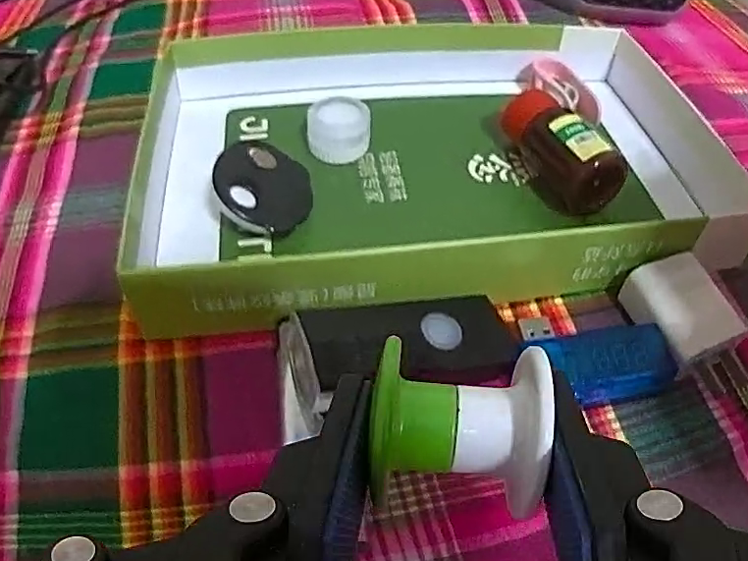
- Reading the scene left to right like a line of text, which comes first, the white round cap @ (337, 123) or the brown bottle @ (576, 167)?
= the white round cap
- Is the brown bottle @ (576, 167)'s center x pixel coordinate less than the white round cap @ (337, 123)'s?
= no
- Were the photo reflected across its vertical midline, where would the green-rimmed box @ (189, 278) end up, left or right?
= right
